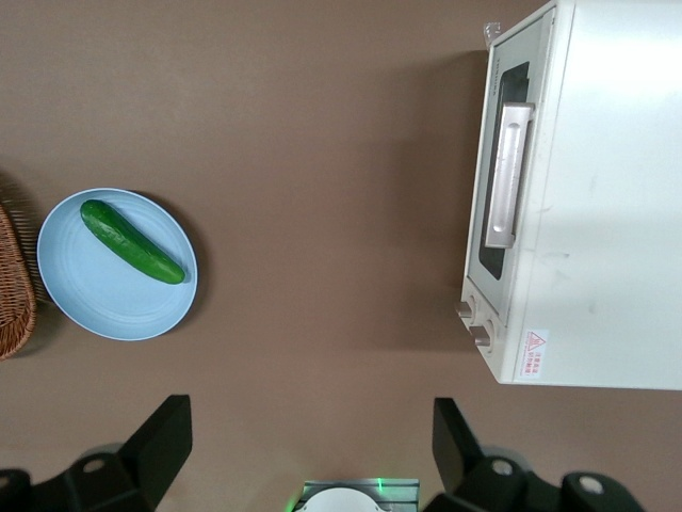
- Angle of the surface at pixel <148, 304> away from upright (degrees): 86
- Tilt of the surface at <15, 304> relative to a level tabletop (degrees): 12
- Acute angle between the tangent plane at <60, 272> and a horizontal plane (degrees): 26
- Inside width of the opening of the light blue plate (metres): 0.211
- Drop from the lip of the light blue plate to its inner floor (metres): 0.020
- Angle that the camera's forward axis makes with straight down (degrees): 16
